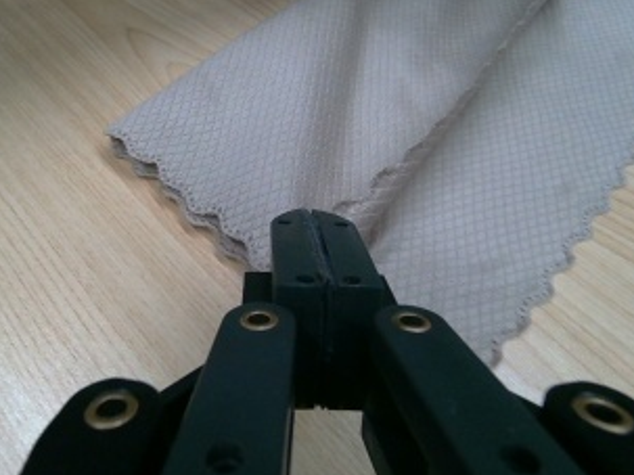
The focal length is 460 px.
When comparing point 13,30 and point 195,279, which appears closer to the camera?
point 195,279

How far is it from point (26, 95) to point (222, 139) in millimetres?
92

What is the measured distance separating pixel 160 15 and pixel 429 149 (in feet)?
0.430

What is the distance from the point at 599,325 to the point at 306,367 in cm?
9.1

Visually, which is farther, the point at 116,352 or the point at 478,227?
the point at 478,227

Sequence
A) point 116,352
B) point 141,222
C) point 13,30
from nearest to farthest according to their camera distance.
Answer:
point 116,352, point 141,222, point 13,30

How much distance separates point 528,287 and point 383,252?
0.132ft

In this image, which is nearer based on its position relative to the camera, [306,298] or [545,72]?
[306,298]

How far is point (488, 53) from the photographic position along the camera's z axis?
0.622 feet

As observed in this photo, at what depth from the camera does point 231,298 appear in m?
0.123

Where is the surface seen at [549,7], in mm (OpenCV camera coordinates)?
(102, -102, 211)

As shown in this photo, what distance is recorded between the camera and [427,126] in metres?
0.163

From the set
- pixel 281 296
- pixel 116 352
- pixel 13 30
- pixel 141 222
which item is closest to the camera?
pixel 281 296

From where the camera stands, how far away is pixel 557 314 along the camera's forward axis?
0.128 m

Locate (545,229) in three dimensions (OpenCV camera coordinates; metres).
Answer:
(0.068, -0.003, 0.144)

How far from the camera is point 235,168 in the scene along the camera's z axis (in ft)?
0.404

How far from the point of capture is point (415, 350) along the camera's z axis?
0.066 m

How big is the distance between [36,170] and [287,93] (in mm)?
87

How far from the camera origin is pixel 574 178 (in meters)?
0.156

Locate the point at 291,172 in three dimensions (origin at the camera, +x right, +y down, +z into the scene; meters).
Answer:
(-0.007, -0.018, 0.124)

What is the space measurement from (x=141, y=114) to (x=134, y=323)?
0.215ft

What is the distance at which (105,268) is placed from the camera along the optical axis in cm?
12.5

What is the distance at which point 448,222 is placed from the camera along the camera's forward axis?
14.2 centimetres
